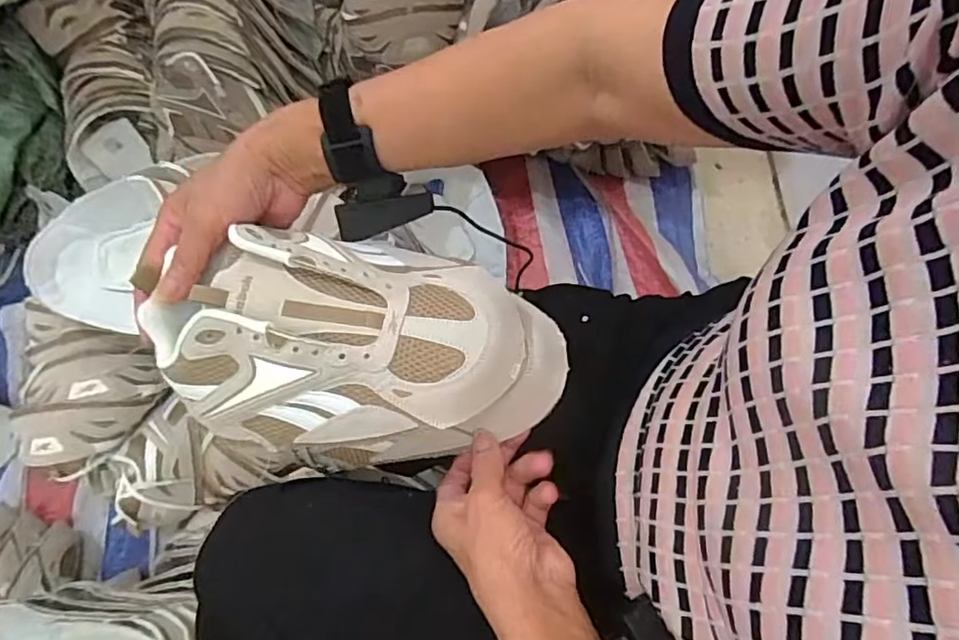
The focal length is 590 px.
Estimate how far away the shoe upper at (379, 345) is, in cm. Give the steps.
Endpoints: (137, 310), (562, 393)
Real size: about 28.0 cm
Size in pixels = sqrt((562 - 137)^2 + (393 - 310)^2) = 433 px
Distance from the camera = focal length * real size / size in pixels = 590 * 28.0 / 433 = 38.2 cm
